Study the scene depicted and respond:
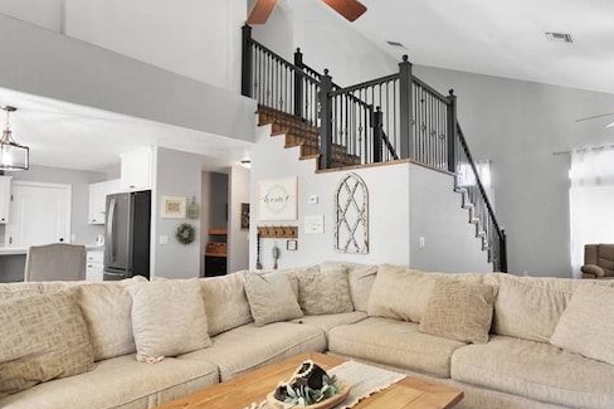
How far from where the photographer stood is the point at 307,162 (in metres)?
4.82

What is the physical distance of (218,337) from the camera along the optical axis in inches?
111

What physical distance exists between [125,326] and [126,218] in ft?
10.4

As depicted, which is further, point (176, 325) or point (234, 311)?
point (234, 311)

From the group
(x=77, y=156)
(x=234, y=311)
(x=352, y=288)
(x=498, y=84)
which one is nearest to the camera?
(x=234, y=311)

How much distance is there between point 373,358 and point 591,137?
21.0 ft

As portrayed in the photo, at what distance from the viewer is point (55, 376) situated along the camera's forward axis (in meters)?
2.01

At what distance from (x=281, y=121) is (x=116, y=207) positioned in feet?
8.27

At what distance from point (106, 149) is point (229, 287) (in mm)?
3491

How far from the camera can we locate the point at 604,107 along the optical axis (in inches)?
259

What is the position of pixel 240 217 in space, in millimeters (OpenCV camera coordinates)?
(-1138, 222, 6987)

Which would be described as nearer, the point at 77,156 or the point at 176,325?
the point at 176,325

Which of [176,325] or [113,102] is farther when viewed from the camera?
[113,102]

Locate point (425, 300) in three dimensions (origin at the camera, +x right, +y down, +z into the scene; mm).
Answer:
(940, 754, 3085)

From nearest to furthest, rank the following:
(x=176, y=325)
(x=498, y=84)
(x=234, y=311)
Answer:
(x=176, y=325), (x=234, y=311), (x=498, y=84)

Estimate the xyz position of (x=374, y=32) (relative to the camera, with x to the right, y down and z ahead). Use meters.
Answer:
(1.19, -3.03, 6.99)

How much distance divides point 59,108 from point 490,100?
7239mm

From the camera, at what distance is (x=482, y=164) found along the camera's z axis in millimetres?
7748

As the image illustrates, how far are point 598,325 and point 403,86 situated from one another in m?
2.83

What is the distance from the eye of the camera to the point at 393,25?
6.26 m

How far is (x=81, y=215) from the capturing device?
7.21 metres

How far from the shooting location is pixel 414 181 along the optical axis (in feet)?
13.3

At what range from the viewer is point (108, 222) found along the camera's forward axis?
18.4 ft
